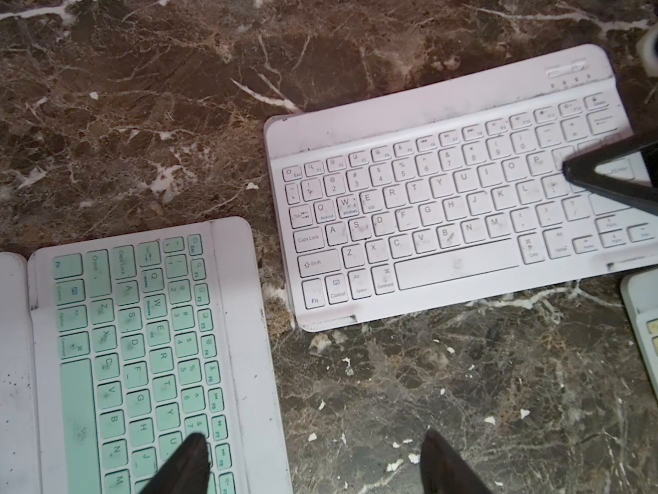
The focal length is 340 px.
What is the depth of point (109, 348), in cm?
22.2
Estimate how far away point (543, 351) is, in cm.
26.3
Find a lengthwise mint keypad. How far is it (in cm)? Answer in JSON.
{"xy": [137, 344], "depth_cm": 22.4}
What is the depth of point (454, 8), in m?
0.31
